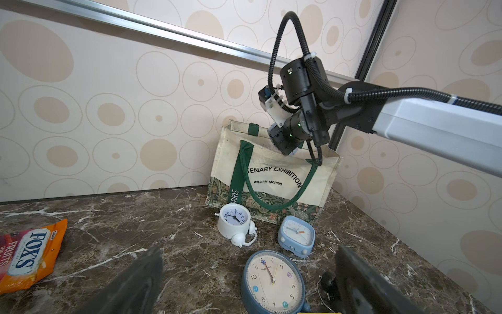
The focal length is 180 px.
forward end effector travel left to the round blue clock at (273, 282) = 0.141 m.
gripper advance to level with the cream canvas bag at (272, 174) = 0.332 m.
the round blue clock at (273, 282) horizontal side vs hand = Right.
left/right shift for the cream canvas bag at (272, 174) = 0.062 m to the right.
